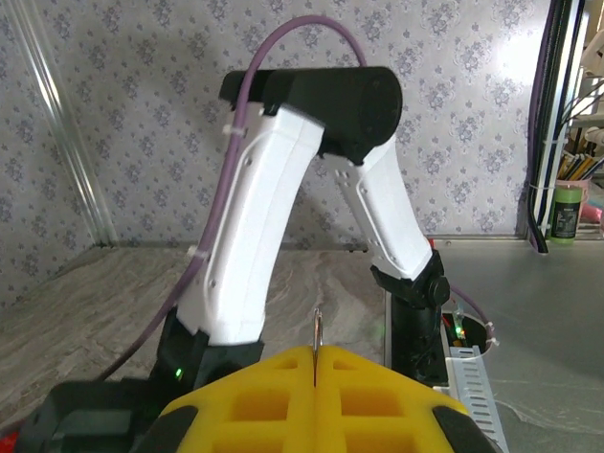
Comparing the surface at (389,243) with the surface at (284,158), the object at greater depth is the surface at (389,243).
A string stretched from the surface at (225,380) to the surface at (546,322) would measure 0.612 m.
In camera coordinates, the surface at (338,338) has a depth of 0.562 m.
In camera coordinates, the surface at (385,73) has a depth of 0.297 m.
